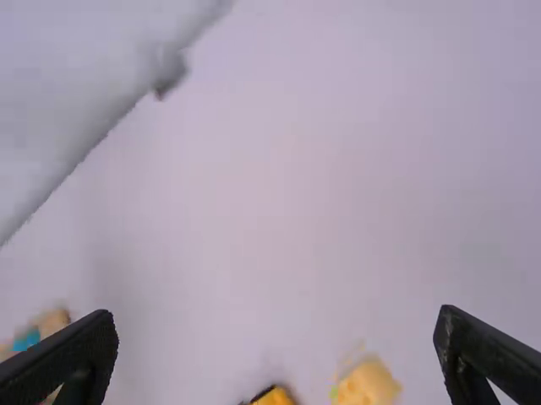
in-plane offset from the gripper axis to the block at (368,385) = right: 3.1 in / down: 7.1 in
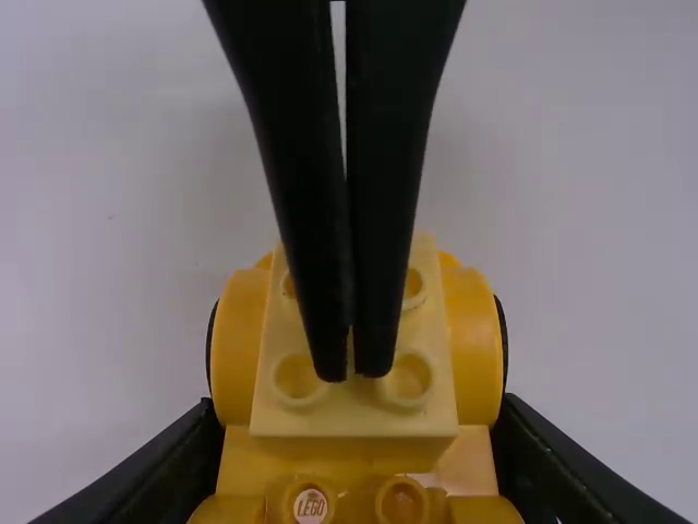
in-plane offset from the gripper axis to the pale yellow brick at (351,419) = left: 0.1 in / up: 0.8 in
